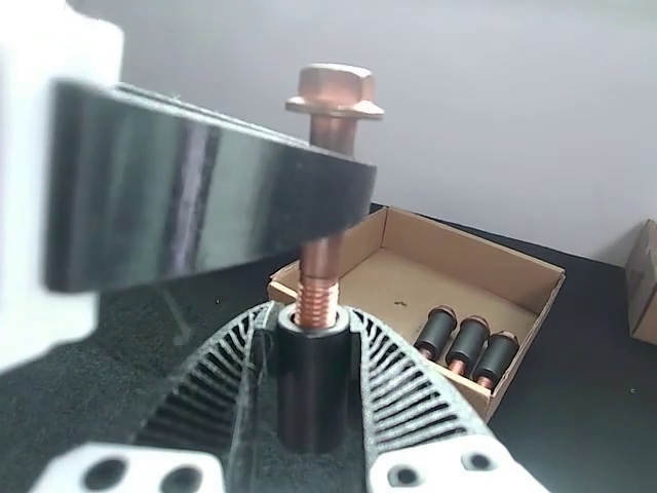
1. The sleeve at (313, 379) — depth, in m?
Approx. 0.118 m
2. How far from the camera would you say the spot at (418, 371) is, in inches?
Approx. 4.0 in
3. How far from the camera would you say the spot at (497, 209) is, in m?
Approx. 0.455 m
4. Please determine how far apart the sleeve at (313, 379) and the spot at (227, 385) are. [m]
Approx. 0.027 m
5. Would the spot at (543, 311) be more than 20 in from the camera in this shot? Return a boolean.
False
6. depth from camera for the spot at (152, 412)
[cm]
Approx. 8.5 cm
